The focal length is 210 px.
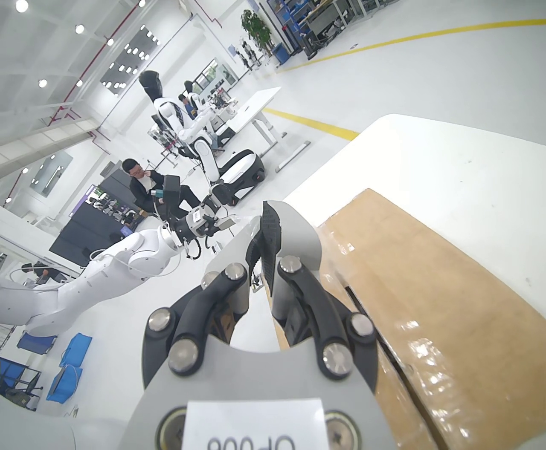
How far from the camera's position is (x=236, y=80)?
599.5cm

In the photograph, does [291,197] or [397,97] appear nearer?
[291,197]

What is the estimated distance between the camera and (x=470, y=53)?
4.697ft

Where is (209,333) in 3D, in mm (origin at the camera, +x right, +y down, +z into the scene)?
(-19, 39, 66)

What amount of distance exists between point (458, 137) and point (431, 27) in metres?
2.829

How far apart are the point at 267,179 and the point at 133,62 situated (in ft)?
21.540

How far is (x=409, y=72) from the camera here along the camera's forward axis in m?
1.815

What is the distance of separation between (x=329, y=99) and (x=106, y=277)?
2.925 m

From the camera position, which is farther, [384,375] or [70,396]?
[70,396]

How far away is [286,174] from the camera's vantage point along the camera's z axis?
6.877 ft

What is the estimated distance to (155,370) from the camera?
57mm

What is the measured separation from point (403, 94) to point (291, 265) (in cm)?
225.2

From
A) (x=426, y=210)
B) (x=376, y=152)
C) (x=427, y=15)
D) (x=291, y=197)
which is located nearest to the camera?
(x=426, y=210)

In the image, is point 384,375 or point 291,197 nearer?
point 384,375

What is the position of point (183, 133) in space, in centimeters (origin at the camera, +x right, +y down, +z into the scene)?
(-74.7, -72.3, 178.3)

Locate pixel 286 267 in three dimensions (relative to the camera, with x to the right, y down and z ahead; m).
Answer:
(0.008, 0.022, 0.084)

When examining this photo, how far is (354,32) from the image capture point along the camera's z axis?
3.620m

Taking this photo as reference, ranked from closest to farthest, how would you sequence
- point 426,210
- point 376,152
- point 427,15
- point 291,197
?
point 426,210 < point 376,152 < point 291,197 < point 427,15

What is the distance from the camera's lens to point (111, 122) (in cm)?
585.4

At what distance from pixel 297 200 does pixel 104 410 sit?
8.580 ft

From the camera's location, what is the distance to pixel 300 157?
214.3cm

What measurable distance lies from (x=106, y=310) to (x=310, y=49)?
6152 mm

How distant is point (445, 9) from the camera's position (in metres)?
2.046
